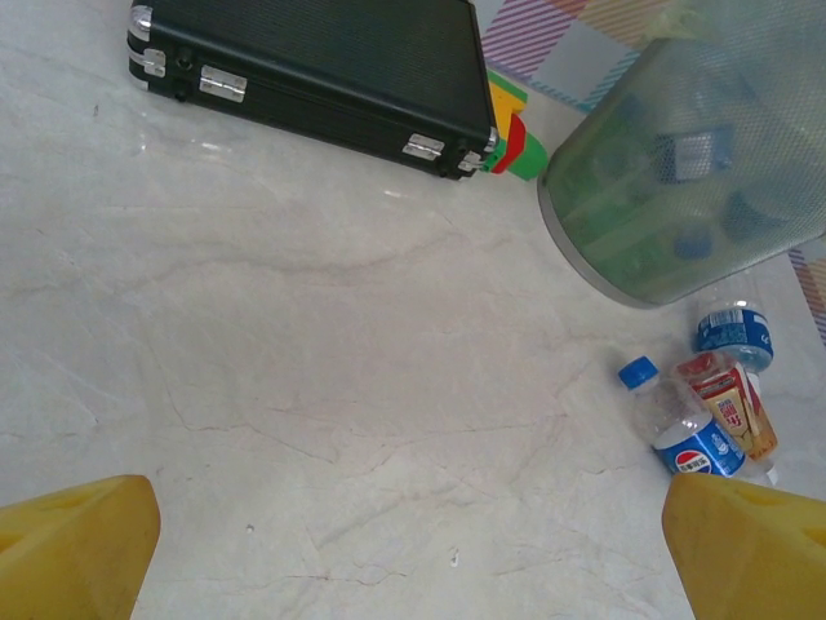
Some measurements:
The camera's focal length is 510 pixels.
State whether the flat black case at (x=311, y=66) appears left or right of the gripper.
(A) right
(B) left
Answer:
(B)
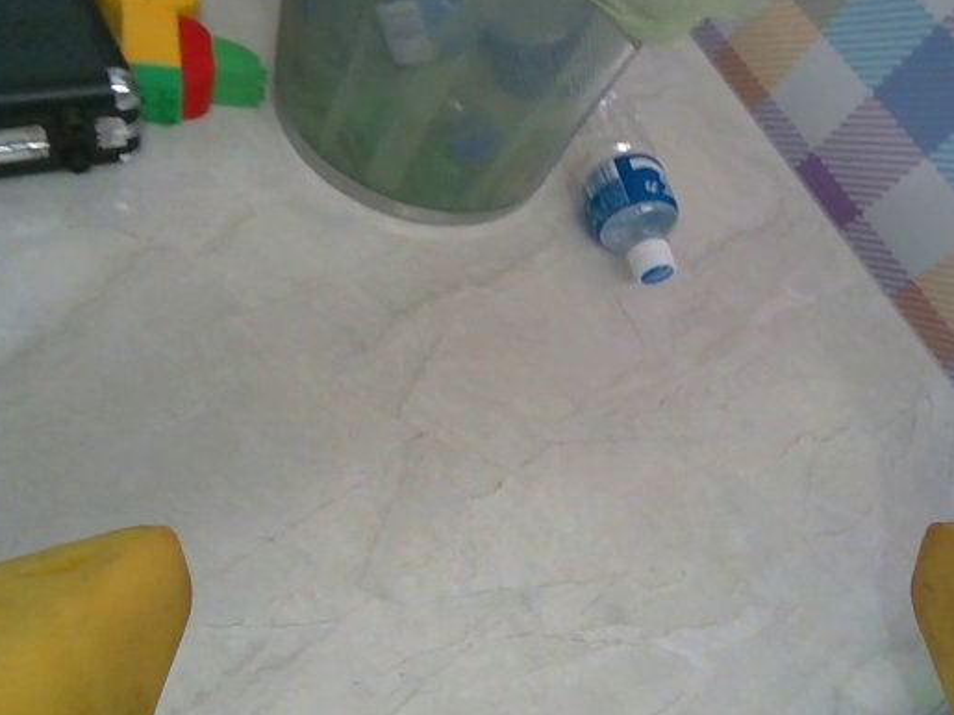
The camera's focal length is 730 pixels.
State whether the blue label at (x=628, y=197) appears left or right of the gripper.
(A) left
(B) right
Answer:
(B)
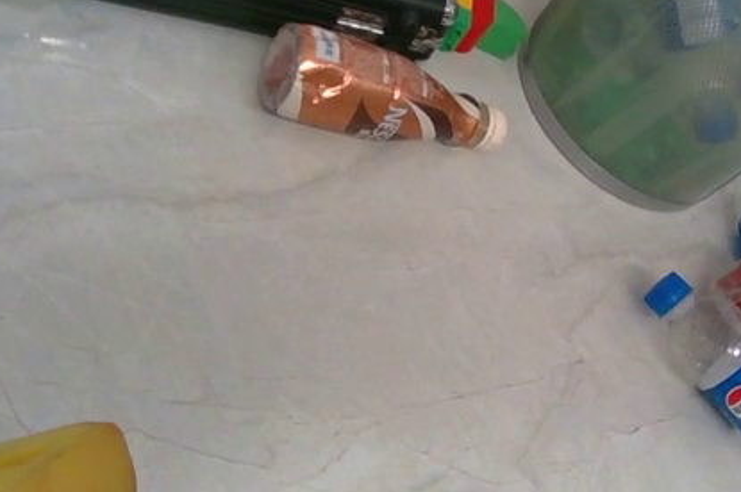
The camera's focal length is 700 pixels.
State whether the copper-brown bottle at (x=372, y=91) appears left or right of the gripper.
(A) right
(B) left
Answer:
(B)
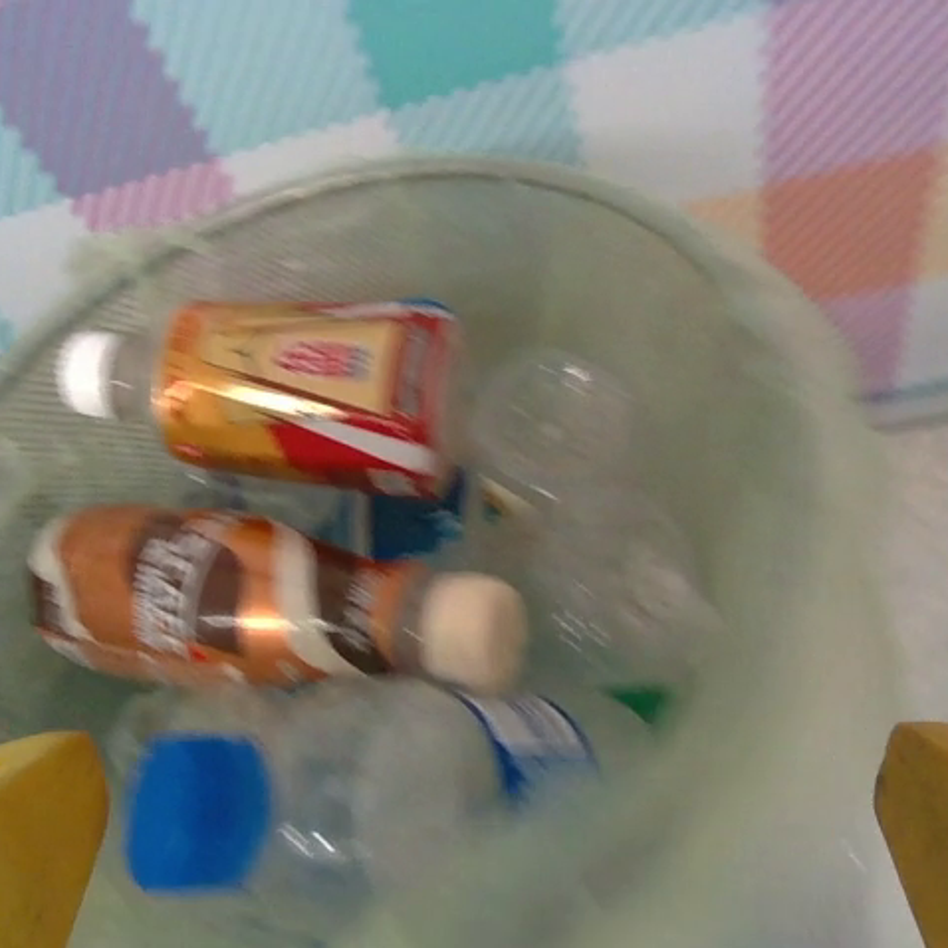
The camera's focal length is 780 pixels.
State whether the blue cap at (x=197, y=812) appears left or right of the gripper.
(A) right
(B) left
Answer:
(B)
